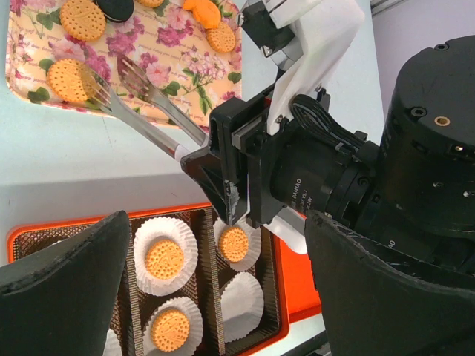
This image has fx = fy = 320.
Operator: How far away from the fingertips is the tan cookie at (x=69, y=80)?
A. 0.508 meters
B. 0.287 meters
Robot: B
